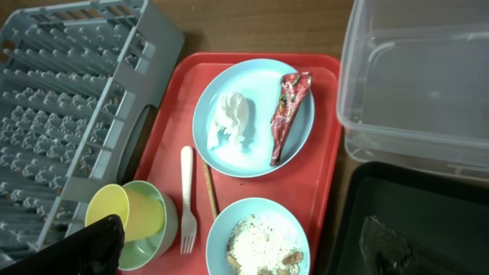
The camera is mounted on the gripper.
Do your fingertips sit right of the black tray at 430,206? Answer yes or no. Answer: no
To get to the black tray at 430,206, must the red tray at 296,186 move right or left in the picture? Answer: right
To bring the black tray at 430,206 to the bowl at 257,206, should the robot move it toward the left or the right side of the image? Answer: left
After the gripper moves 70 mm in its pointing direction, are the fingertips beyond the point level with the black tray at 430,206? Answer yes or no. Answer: no
